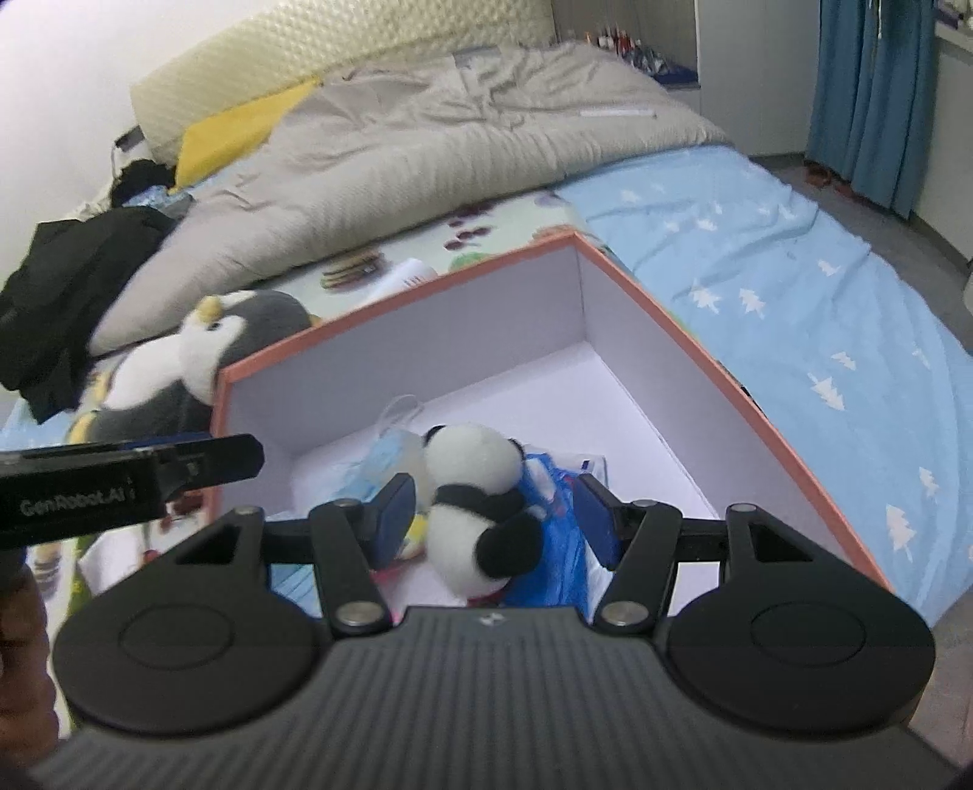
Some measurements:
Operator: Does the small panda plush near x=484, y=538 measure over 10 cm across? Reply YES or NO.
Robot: NO.
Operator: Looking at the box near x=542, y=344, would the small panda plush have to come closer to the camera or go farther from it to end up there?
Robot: Farther.
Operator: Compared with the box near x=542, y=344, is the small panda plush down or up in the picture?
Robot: Down.
